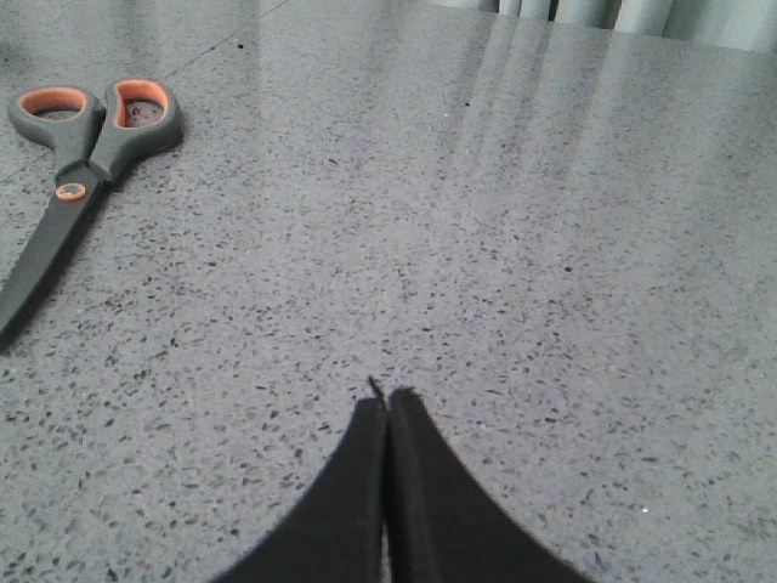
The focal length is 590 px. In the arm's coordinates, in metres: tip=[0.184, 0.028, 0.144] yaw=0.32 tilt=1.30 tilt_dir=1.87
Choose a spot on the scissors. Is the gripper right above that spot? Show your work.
Scissors: at (75, 180)
Going straight down, the gripper lands at: (388, 553)
Offset right in the image ~ -0.127 m
Offset up in the image ~ 0.151 m
Image right, in the arm's axes = (cos(yaw), sin(yaw)) = (cos(0.32), sin(0.32)) = (0.949, 0.315)
Image up, in the arm's axes = (-sin(yaw), cos(yaw)) = (-0.315, 0.949)
Move = offset right * image right + offset up * image up = -0.127 * (0.949, 0.315) + 0.151 * (-0.315, 0.949) = (-0.168, 0.103) m
Target = tip + move = (0.184, 0.028) + (-0.168, 0.103) = (0.016, 0.131) m
Distance to move = sqrt((-0.168)**2 + 0.103**2) = 0.197 m
Lined up (within 0.02 m)? 0.197 >= 0.02, so no
